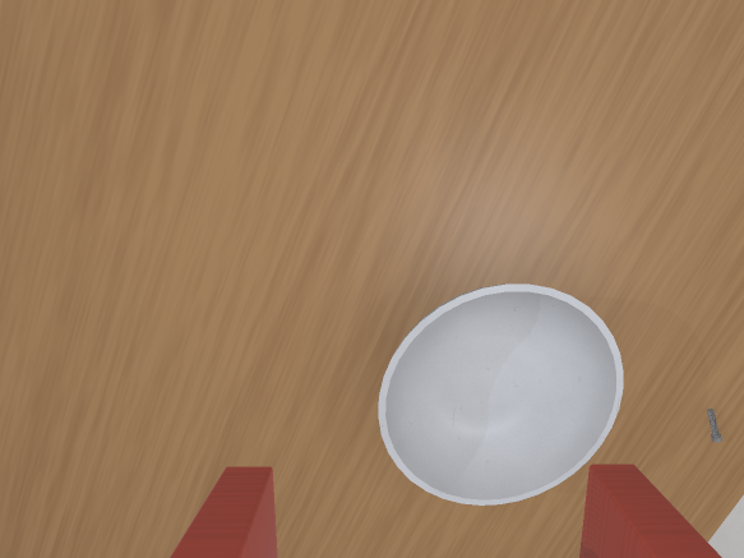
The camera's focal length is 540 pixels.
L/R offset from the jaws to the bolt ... 157 mm to the right
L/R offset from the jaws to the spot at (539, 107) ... 52 mm to the right
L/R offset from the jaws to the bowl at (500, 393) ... 45 mm to the right
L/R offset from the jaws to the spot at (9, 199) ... 148 mm to the left
